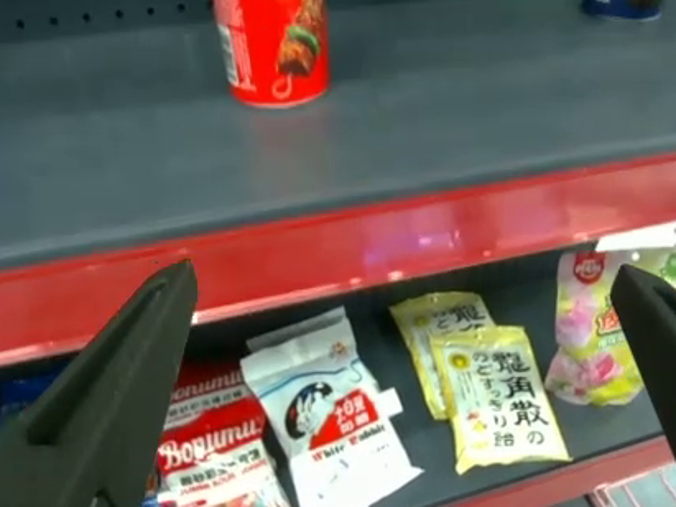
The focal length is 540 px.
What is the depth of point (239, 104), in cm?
34.4
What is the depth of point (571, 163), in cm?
28.7
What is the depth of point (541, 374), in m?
0.70
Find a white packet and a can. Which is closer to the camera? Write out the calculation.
White packet: at (311, 384), depth ≈ 63.4 cm
Can: at (272, 30), depth ≈ 30.8 cm
Comparison: 30.8 < 63.4
Closer to the camera: can
